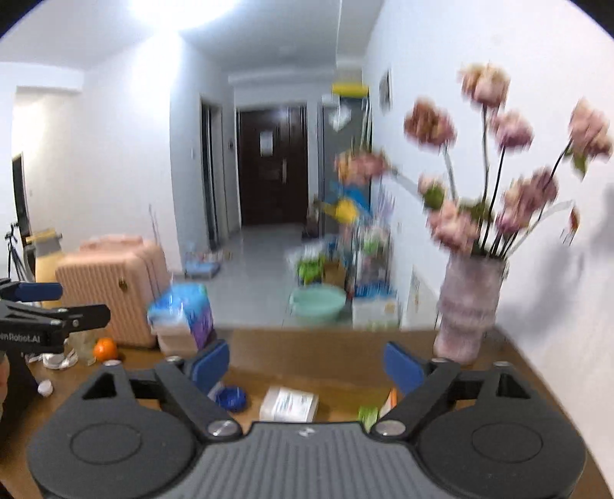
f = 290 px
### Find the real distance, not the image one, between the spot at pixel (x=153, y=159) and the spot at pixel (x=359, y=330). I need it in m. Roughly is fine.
Looks like 2.7 m.

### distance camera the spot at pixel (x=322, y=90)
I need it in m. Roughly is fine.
About 3.9 m.

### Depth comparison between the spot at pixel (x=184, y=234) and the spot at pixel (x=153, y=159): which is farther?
The spot at pixel (x=184, y=234) is further away.

